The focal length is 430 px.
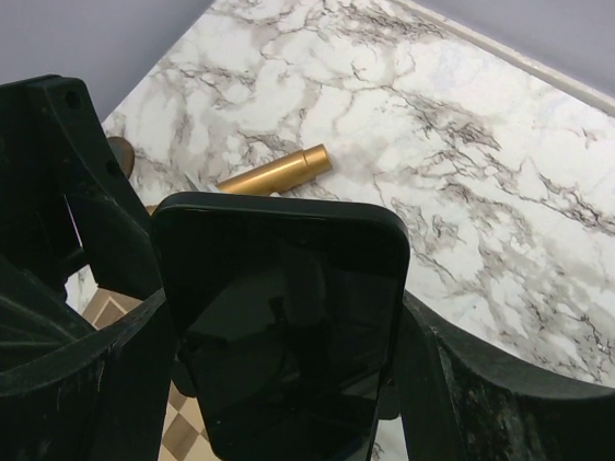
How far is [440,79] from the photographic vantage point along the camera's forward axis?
419 mm

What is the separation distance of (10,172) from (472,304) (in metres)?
0.31

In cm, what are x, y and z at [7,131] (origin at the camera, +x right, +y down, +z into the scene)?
(-11.9, -3.9, 16.9)

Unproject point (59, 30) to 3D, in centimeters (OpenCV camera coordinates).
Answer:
(-31.2, -25.2, 53.7)

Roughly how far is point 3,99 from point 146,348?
0.411 ft

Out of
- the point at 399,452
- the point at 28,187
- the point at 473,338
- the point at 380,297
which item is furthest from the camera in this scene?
the point at 399,452

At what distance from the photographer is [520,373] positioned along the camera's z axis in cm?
7.4

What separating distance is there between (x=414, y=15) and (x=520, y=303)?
1.031 feet

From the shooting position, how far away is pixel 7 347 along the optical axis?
0.14 m

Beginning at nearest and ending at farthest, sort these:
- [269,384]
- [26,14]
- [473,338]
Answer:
[473,338]
[269,384]
[26,14]

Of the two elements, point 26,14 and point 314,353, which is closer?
point 314,353

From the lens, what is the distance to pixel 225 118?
510 mm

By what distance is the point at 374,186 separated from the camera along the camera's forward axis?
16.03 inches

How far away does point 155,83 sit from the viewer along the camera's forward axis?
0.58m

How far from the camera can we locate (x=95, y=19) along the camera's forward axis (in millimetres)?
556

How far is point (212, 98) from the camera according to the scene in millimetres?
530

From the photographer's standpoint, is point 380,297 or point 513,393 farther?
point 380,297

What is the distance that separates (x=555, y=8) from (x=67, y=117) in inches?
14.16

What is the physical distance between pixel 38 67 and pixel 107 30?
10.0 centimetres

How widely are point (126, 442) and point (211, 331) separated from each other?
0.140 feet

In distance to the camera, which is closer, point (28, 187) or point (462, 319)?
point (28, 187)

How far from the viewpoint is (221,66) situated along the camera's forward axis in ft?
1.78

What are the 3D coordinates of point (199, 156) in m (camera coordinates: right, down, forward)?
(-0.127, -0.087, 0.506)
